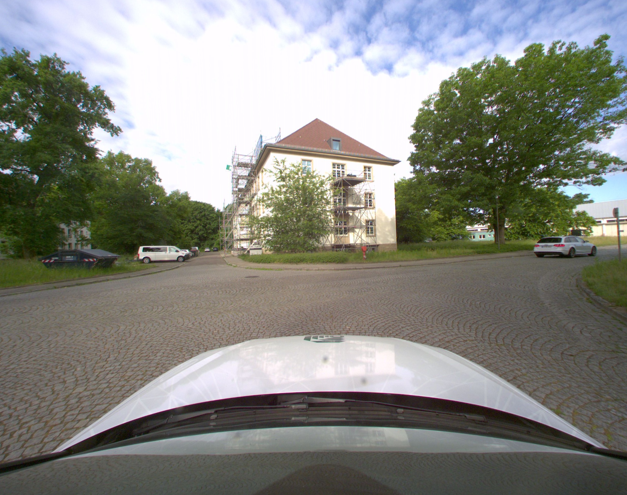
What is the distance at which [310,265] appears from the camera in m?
16.9

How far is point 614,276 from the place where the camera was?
21.0 feet

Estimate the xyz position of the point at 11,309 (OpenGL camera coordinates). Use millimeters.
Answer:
(-7875, -1592, -6740)

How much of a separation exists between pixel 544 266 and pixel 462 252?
8319 mm

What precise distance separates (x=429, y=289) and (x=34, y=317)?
10.0m

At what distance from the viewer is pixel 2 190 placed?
25.2 meters

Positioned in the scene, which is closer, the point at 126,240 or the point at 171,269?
the point at 171,269

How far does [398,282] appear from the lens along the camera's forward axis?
344 inches

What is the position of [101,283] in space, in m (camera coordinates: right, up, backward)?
(-10.24, -1.72, -12.30)

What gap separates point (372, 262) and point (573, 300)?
36.8ft

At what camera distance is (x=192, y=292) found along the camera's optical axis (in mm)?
8366

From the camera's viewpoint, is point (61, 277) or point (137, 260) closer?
point (61, 277)

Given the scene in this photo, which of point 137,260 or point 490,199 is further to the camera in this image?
point 137,260

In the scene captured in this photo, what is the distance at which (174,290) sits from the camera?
28.3ft

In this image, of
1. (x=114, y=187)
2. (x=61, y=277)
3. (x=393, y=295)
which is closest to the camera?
(x=393, y=295)

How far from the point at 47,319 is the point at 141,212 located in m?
48.8

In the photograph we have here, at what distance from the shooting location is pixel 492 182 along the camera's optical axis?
20321mm

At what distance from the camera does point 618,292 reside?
5.62 metres

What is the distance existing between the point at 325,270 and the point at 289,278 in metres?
3.98

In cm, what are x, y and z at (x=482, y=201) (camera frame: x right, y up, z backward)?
(1367, 365, -1939)

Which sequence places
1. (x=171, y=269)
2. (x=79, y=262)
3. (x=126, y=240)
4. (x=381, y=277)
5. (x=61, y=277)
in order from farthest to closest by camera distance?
(x=126, y=240) > (x=171, y=269) > (x=79, y=262) > (x=61, y=277) > (x=381, y=277)

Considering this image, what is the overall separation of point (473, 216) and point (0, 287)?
34.1 metres

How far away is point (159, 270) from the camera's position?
59.8 ft
